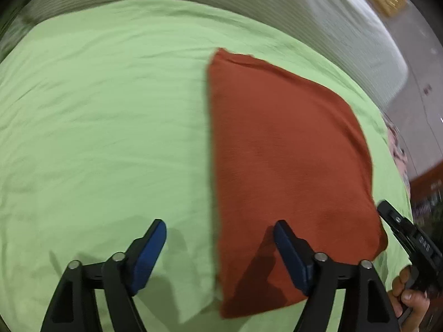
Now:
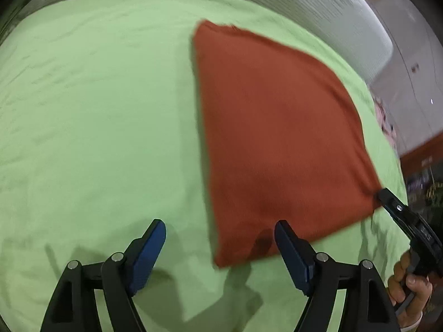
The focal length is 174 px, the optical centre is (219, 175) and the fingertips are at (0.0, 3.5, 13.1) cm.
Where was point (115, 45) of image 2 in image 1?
[128, 73]
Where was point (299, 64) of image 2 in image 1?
[314, 97]
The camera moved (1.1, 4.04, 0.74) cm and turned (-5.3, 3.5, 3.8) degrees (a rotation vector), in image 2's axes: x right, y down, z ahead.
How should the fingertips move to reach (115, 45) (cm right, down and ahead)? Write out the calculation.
In image 1: (128, 73)
Lens distortion: too large to triangulate
Estimated depth ≈ 14.7 cm
Right of the camera ≈ -13.7 cm
Down from the camera ≈ -17.1 cm
Offset = (right, down, depth) - fingertips = (-13.7, -17.1, 14.7) - (0.0, 3.5, 13.1) = (-13.7, -20.6, 1.6) cm
Between the fingers? no
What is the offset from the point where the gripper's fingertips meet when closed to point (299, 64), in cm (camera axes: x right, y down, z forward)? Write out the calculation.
In image 1: (314, 97)
Lens distortion: too large to triangulate
Estimated depth ≈ 21.8 cm
Right of the camera ≈ 13.0 cm
Down from the camera ≈ -18.2 cm
Offset = (right, down, depth) - fingertips = (13.0, -18.2, 21.8) - (0.0, 3.5, 13.1) = (13.0, -21.7, 8.7) cm
Between the fingers? no
